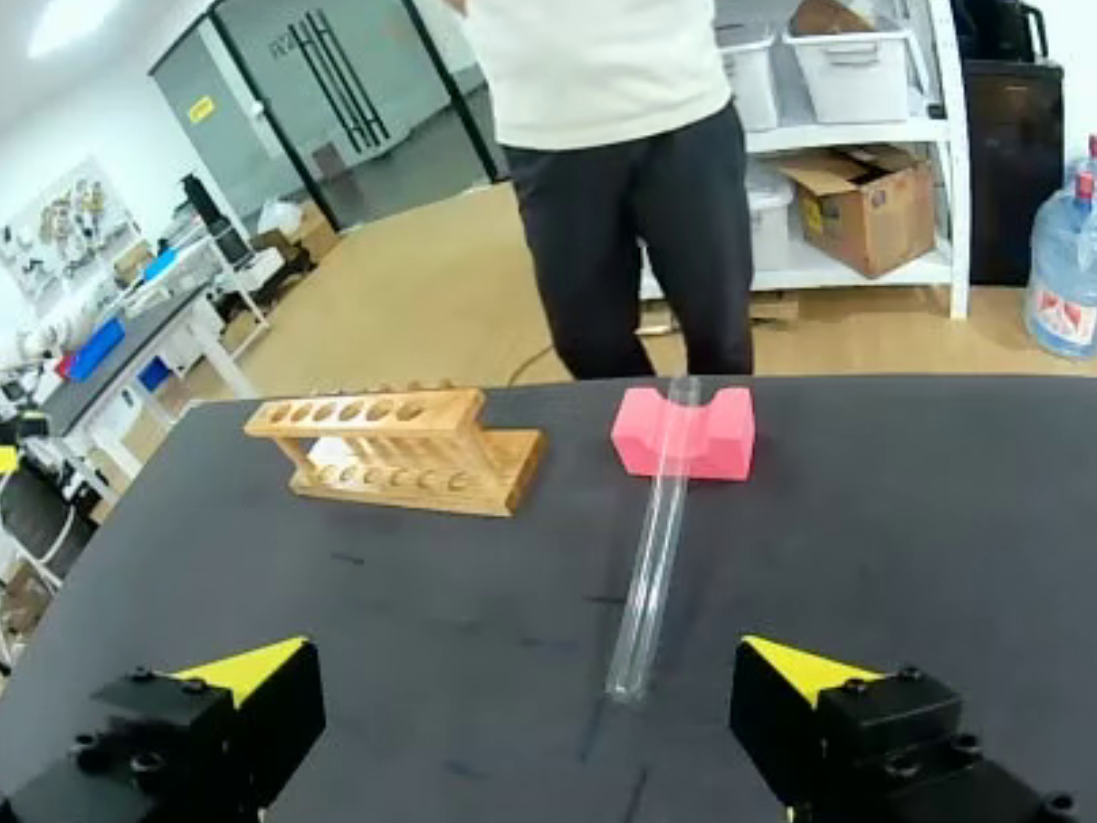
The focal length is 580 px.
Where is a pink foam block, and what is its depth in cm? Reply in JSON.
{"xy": [718, 435], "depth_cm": 31.8}
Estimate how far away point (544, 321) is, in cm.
204.5
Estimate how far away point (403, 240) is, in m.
3.30
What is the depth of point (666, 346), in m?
1.63
